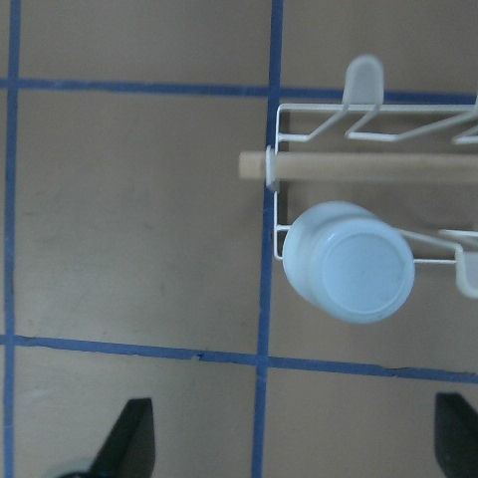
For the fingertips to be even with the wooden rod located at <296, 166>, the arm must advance 8 centimetres.
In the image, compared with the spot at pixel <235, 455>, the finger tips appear higher.
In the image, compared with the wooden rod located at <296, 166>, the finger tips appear lower.
